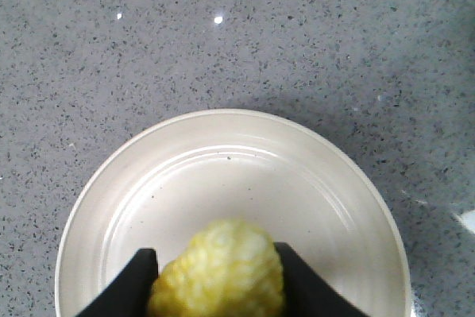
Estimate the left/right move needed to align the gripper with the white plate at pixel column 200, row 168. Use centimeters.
left 0.5
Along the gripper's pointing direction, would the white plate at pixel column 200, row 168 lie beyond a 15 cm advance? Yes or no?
No
